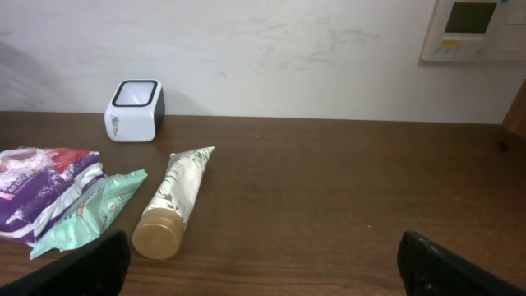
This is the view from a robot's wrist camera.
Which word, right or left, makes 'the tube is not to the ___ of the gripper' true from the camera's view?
right
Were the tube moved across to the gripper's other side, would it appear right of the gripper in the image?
yes
